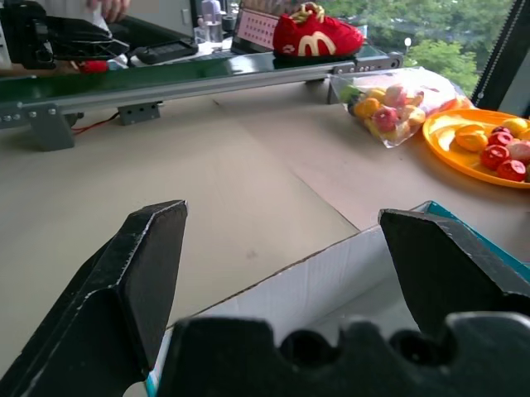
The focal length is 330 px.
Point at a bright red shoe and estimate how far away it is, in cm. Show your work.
Position in the image: (306, 33)
Edge pixels: (275, 29), (361, 33)
Span in the image = √((361 − 275)² + (33 − 29)²) = 86 px
Physical span ≈ 14.7 cm
Distance = focal length × physical span / span in the image = 330 × 14.7 / 86 = 56.4 cm
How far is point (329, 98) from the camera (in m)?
0.589
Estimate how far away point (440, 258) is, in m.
0.073
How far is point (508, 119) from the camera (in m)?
0.485
